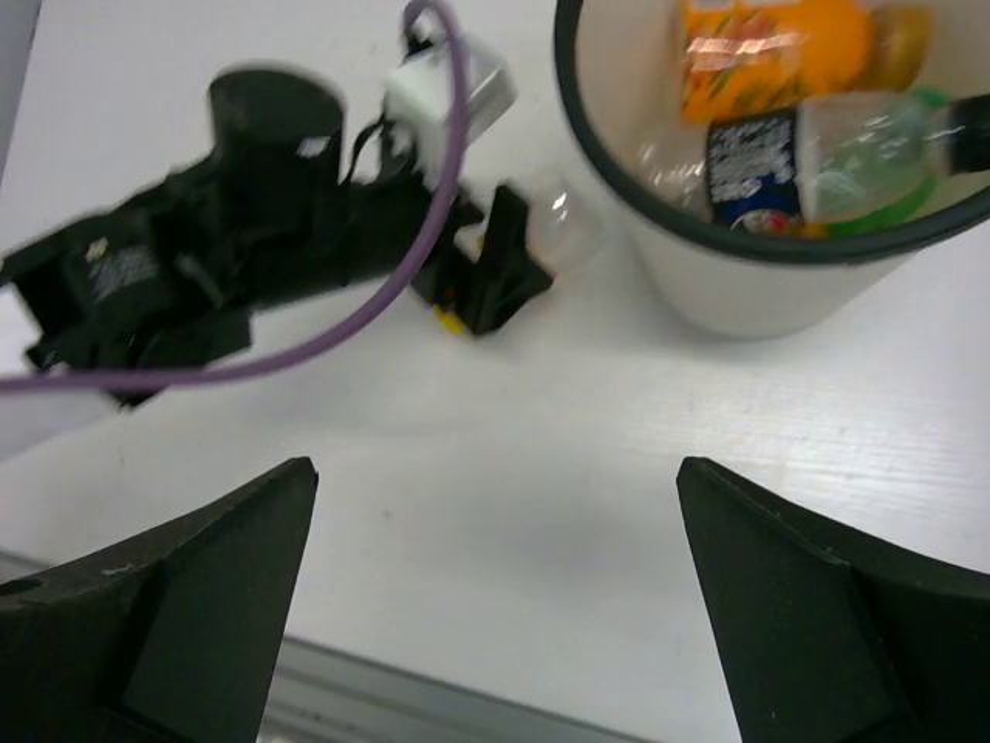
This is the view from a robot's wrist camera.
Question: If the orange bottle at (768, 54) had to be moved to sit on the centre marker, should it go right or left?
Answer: left

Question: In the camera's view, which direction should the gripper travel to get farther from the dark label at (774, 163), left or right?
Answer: left

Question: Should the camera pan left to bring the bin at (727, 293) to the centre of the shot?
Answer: no

